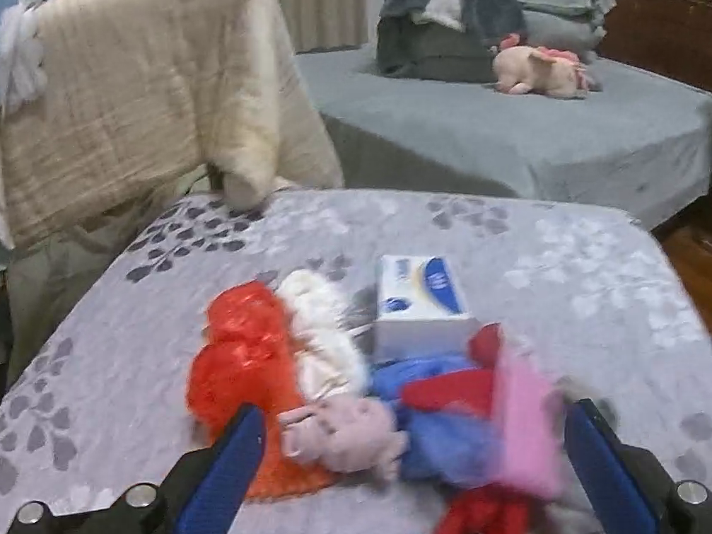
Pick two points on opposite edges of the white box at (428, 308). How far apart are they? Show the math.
Real span ≈ 5.4 cm
Endpoints: (377, 308), (467, 308)
Span in pixels = 467 - 377 = 90 px
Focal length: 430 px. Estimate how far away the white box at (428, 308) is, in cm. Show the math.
Distance = focal length · real span / span in pixels = 430 · 5.4 / 90 = 25.8 cm
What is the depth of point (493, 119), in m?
0.876
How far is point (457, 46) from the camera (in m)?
1.303
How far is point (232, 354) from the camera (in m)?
0.216
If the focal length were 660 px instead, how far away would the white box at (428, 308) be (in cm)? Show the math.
Distance = focal length · real span / span in pixels = 660 · 5.4 / 90 = 39.6 cm
